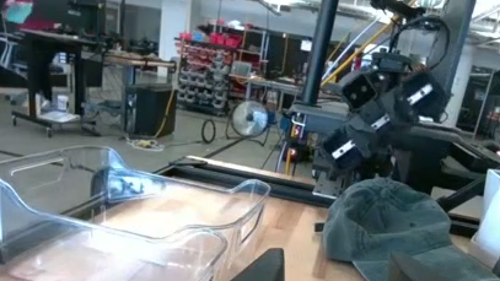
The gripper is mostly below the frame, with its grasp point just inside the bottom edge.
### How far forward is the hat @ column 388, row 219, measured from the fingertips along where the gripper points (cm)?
39.3

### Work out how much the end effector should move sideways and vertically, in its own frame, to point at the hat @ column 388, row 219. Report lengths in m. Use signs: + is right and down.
+0.099, +0.150

